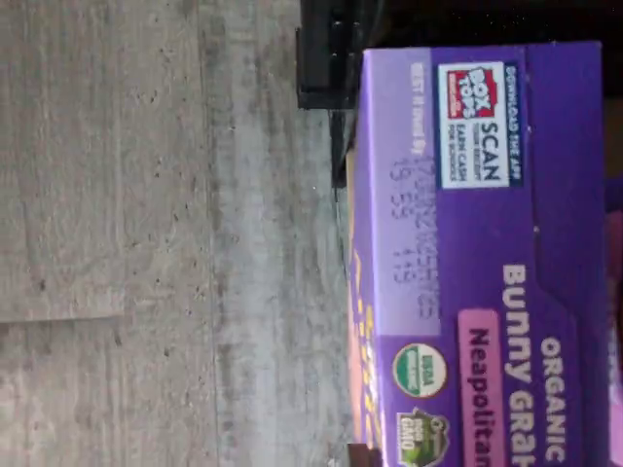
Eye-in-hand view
Q: Can you estimate how far pixel (288, 178) is from the concrete floor located at (147, 234)? Give it in meters. Number only.
A: 0.102
Q: I'm wondering how far pixel (300, 290) is from pixel (185, 425). Give it in meters. Number only.
A: 0.115
Q: Work out how far the concrete floor located at (147, 234) is from the camera's viewpoint. Give it in meters. Number only.
A: 0.393
Q: Please give distance of pixel (466, 236) from pixel (286, 44). Give it in meters. Number only.
A: 0.315
Q: From the camera, how far is pixel (466, 236)? Give it in meters. Number only.
A: 0.129
Q: What distance separates pixel (286, 44) from the camera? Give it in meters. Number only.
A: 0.407
